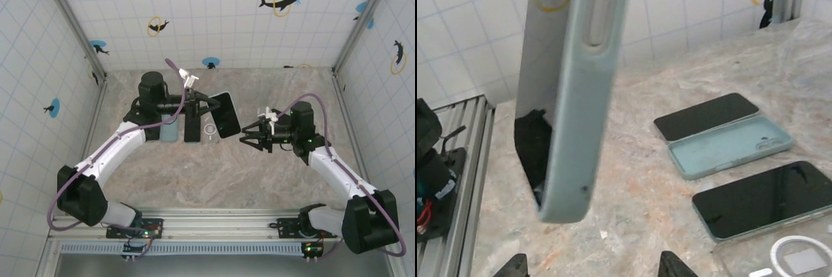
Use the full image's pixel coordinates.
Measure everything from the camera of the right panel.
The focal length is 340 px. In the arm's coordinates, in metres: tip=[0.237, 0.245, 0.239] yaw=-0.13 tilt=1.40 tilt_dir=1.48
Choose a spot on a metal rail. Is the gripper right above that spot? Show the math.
Metal rail: pixel (433, 272)
Spot straight below the gripper: (593, 270)
Error right in the picture ≈ -0.253 m
Error up in the picture ≈ 0.181 m
Picture right, in the arm's axes = (cos(yaw), sin(yaw)) = (cos(-0.13), sin(-0.13)) = (0.992, -0.130)
Picture up, in the arm's axes = (-sin(yaw), cos(yaw)) = (0.130, 0.992)
Move = error right · picture right + error up · picture up = -0.253 · (0.992, -0.130) + 0.181 · (0.130, 0.992) = (-0.227, 0.212) m
Goal = tip + move = (0.237, 0.245) + (-0.227, 0.212) = (0.010, 0.457) m
Distance to move = √((-0.227)² + 0.212²) = 0.311 m
Lined up (within 0.02 m)? 0.311 ≥ 0.02, so no
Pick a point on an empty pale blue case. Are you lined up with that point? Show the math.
Empty pale blue case: pixel (729, 147)
Spot straight below the gripper: (593, 270)
Error right in the picture ≈ 0.137 m
Error up in the picture ≈ 0.307 m
Picture right, in the arm's axes = (cos(yaw), sin(yaw)) = (cos(-0.13), sin(-0.13)) = (0.992, -0.130)
Picture up, in the arm's axes = (-sin(yaw), cos(yaw)) = (0.130, 0.992)
Move = error right · picture right + error up · picture up = 0.137 · (0.992, -0.130) + 0.307 · (0.130, 0.992) = (0.176, 0.287) m
Goal = tip + move = (0.237, 0.245) + (0.176, 0.287) = (0.413, 0.532) m
Distance to move = √(0.176² + 0.287²) = 0.337 m
Lined up (within 0.02 m)? 0.337 ≥ 0.02, so no
